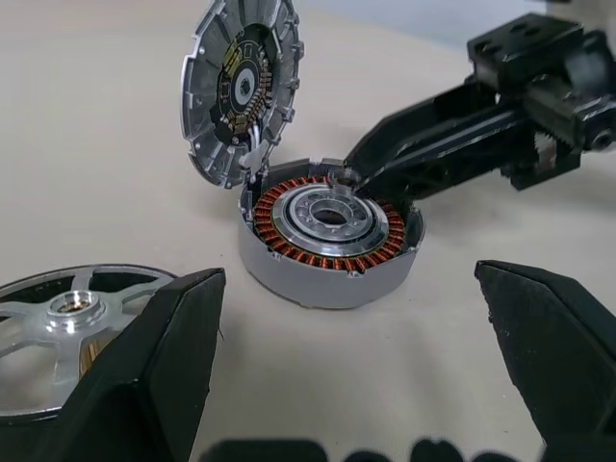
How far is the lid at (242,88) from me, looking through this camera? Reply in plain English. Depth: 6 inches.
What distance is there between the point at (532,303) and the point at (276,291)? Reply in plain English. About 4 inches, straight-line.
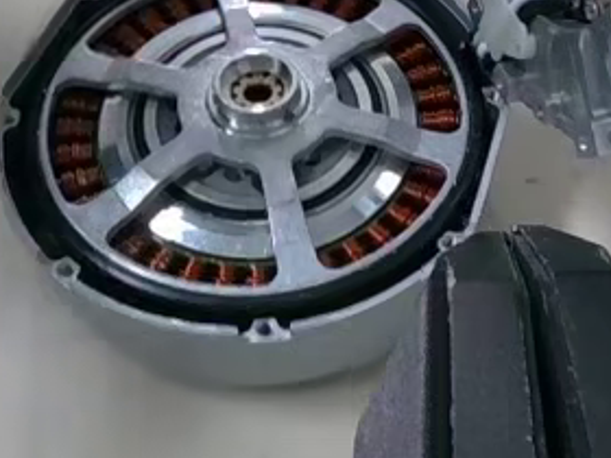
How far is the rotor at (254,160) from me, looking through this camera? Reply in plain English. Depth: 6 inches.
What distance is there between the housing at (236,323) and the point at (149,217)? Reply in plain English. About 1 inch, straight-line.
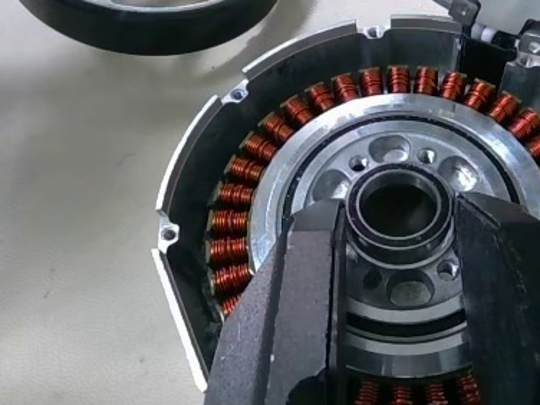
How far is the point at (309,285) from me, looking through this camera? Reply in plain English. Depth: 3 inches.
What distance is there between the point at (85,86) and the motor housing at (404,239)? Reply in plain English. About 4 inches, straight-line.
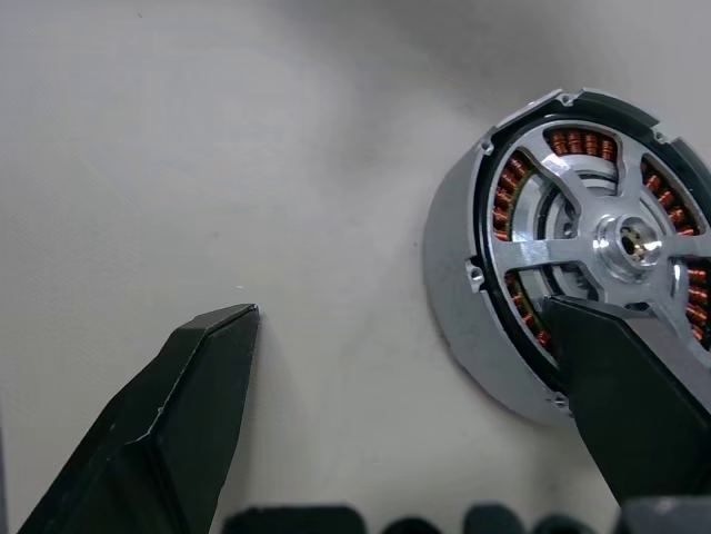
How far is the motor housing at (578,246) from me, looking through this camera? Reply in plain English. Depth: 4 inches.
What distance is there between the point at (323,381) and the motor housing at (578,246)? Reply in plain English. About 3 inches, straight-line.
